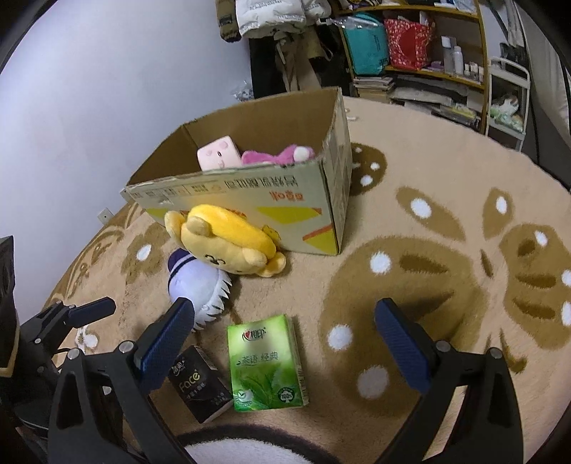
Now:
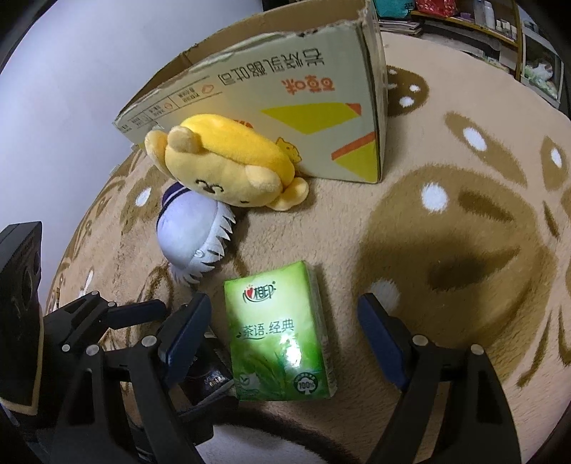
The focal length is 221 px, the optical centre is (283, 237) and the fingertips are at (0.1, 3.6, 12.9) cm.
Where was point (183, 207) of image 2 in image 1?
[192, 271]
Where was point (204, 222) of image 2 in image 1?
[209, 284]
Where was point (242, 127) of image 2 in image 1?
[239, 219]
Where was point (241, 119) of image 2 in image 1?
[238, 210]
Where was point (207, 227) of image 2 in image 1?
[212, 288]
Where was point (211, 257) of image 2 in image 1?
[214, 310]
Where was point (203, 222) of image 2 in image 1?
[209, 284]
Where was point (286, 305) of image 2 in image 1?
[273, 342]
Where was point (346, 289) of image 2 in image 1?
[314, 332]
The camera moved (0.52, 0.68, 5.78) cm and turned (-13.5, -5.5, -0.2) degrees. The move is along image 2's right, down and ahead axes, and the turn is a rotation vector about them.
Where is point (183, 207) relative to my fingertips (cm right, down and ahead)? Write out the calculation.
Same point in image 1: (192, 271)
Lens distortion: small
Without the rotation = (192, 271) rotated by (13.5, 5.5, 0.2) degrees = (217, 218)
Parallax in x = 217 - 183 = 34 px
Pixels from centre = 217 - 283 = -66 px
Depth = (focal length × move right - pixels from centre × move ahead) / parallax = (221 × 0.52 - (-66) × 5.78) / 34 = (114.92 - (-381.48)) / 34 = 496.4 / 34 = 14.6 cm
Right of the camera ≈ -7.1 cm
Down from the camera ≈ -2.1 cm
From the fingertips = (right, down, depth) - fingertips = (-7.1, -2.1, 14.6) - (0.1, 3.6, 12.9) = (-7.2, -5.7, 1.7) cm
Would closing now pinch that exact spot? no
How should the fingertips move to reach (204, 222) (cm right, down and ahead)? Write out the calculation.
Same point in image 1: (209, 284)
Lens distortion: small
Without the rotation = (209, 284) rotated by (13.5, 5.5, 0.2) degrees = (233, 230)
Parallax in x = 233 - 204 = 29 px
Pixels from centre = 233 - 283 = -50 px
Depth = (focal length × move right - pixels from centre × move ahead) / parallax = (221 × 0.52 - (-50) × 5.78) / 29 = (114.92 - (-289)) / 29 = 403.92 / 29 = 13.9 cm
Right of the camera ≈ -5.2 cm
Down from the camera ≈ -1.0 cm
From the fingertips = (right, down, depth) - fingertips = (-5.2, -1.0, 13.9) - (0.1, 3.6, 12.9) = (-5.3, -4.6, 1.0) cm
Would closing now pinch that exact spot? no
